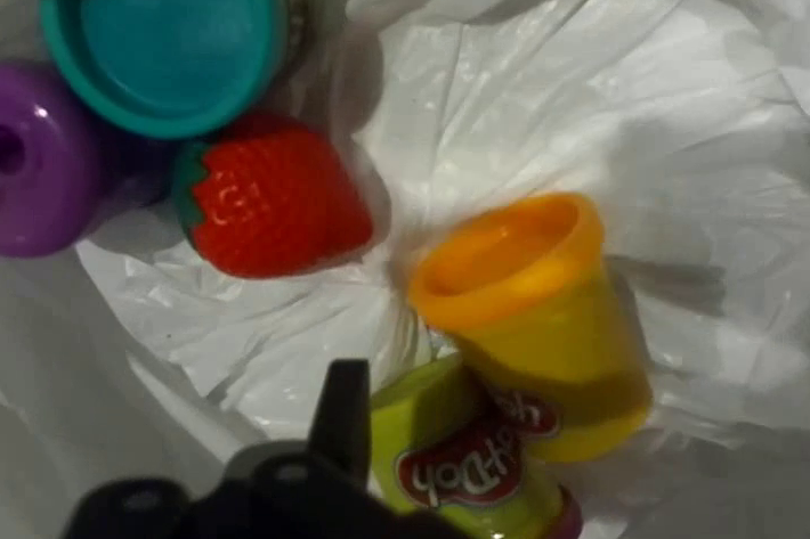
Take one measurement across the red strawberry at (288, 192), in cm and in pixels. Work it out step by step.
Actual span ≈ 4.2 cm
Endpoints: (196, 248), (340, 161)
Span in pixels = √((340 − 196)² + (248 − 161)²) = 168 px
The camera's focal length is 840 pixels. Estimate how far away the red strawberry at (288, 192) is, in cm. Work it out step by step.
Depth = focal length × actual span ÷ span in pixels = 840 × 4.2 ÷ 168 = 21.0 cm
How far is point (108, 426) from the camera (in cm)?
23.3
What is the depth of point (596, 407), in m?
0.204
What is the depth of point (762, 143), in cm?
21.1
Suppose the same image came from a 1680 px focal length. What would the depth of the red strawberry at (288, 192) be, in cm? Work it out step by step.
Depth = focal length × actual span ÷ span in pixels = 1680 × 4.2 ÷ 168 = 42.0 cm
